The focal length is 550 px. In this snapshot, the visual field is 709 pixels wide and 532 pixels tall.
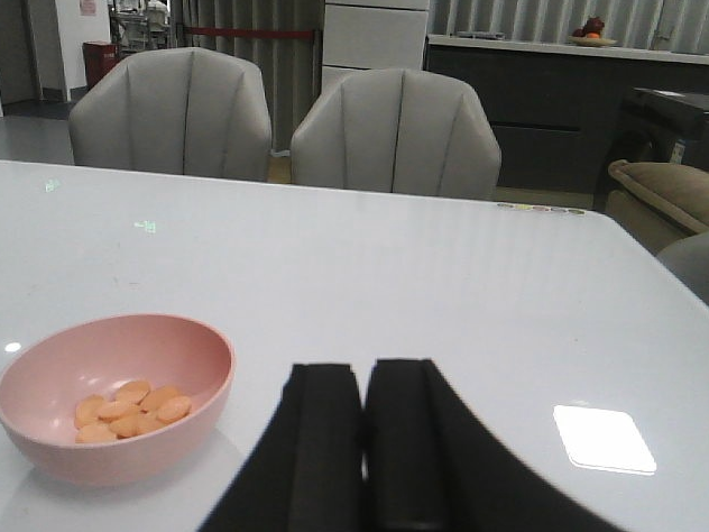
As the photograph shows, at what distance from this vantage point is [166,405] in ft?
1.215

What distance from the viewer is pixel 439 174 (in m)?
1.286

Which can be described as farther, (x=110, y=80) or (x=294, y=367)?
(x=110, y=80)

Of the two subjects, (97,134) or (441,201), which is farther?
(97,134)

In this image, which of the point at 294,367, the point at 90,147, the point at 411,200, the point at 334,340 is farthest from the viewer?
the point at 90,147

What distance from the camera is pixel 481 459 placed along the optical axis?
81mm

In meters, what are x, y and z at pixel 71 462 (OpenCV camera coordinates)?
(-0.145, 0.100, 0.286)

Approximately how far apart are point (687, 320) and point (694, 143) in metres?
1.218

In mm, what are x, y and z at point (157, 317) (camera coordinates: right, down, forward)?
(-143, 37, 402)

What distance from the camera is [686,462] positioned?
38.4 cm

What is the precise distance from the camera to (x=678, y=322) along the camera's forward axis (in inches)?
22.51

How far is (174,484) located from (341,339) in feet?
0.646

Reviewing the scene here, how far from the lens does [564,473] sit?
0.368 m

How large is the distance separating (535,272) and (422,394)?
0.592 m

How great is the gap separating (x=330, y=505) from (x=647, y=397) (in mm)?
451

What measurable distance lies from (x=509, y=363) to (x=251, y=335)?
226 mm

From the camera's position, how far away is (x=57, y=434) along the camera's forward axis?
0.348 meters

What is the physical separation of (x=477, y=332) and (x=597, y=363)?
0.105 metres

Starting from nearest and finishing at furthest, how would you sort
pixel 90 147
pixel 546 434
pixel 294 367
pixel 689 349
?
pixel 294 367, pixel 546 434, pixel 689 349, pixel 90 147

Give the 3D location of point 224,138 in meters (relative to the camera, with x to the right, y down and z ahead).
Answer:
(-0.315, -0.310, 1.336)

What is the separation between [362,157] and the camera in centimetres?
131.0

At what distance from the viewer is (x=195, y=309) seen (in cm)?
52.6

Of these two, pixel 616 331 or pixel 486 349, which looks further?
pixel 616 331
